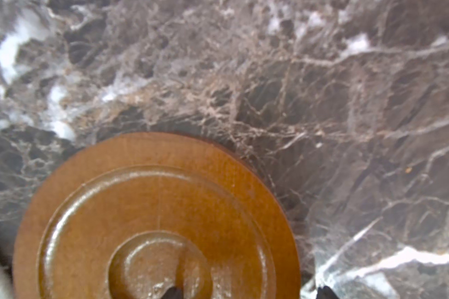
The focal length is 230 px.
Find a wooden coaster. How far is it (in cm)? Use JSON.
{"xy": [152, 214], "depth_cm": 8.6}
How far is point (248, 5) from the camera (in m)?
0.085
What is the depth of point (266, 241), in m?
0.086
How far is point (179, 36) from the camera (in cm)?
8.6
